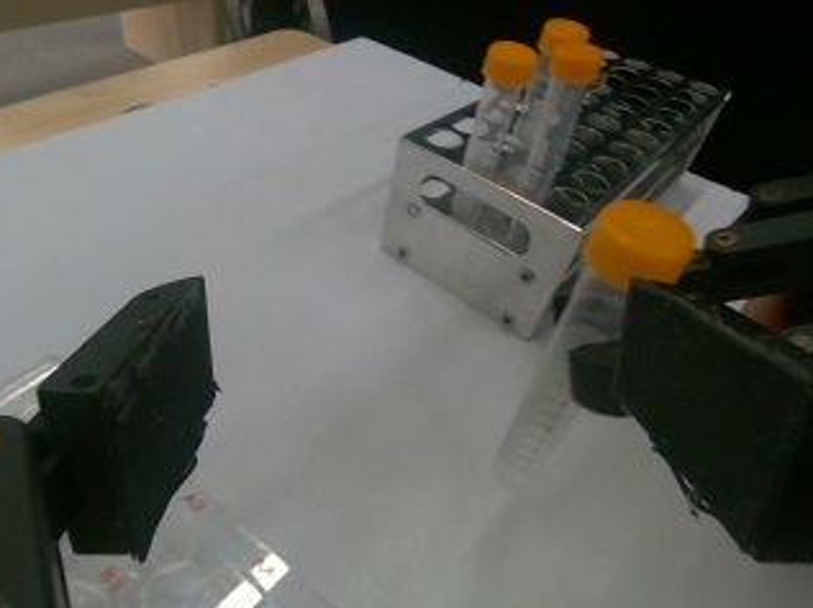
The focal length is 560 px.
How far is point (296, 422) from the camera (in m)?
0.24
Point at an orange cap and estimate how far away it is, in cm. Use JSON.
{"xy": [642, 242], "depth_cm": 12.0}
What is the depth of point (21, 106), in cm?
44.3
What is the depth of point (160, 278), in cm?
29.5
